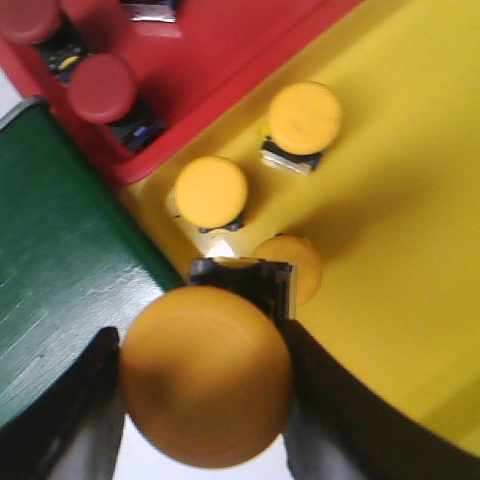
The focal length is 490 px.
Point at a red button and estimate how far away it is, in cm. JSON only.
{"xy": [102, 89], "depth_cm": 26.5}
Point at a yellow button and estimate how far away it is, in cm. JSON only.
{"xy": [304, 112], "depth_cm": 25.7}
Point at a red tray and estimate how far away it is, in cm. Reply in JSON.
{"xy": [195, 64], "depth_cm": 33.8}
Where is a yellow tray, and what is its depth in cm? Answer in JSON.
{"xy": [407, 205], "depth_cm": 31.7}
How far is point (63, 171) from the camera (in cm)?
27.5
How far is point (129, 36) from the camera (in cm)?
34.5
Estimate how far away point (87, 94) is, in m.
0.266
